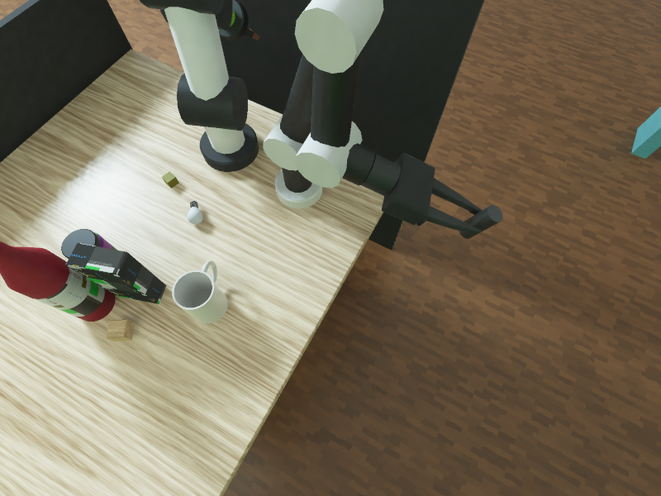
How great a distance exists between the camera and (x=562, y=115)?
2111 millimetres

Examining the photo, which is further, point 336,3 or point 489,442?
point 489,442

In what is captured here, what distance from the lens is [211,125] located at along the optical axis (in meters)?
0.782

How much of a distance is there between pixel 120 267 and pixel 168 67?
2.312ft

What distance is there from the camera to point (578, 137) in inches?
80.41

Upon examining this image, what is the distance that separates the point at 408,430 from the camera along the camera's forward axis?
4.680 feet

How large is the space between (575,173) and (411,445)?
1581mm

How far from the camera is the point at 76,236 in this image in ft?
2.321

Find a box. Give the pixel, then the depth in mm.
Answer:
(116, 273), 608 mm

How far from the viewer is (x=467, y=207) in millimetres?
694

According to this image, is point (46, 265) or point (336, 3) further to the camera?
point (46, 265)

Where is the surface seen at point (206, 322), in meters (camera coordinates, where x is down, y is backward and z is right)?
(0.148, -0.738, -0.245)

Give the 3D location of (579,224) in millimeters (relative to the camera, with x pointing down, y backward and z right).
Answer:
(-114, -1812, 1208)

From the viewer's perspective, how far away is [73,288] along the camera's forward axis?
0.642 metres

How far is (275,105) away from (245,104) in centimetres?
50.5

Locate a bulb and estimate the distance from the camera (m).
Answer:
[194, 213], 0.814 m

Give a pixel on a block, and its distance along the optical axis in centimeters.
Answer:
[170,179], 86.2 centimeters

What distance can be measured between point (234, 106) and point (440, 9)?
1.531 ft

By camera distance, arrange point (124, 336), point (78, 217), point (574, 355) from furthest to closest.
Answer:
1. point (574, 355)
2. point (78, 217)
3. point (124, 336)

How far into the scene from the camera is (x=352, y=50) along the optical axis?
1.465 ft
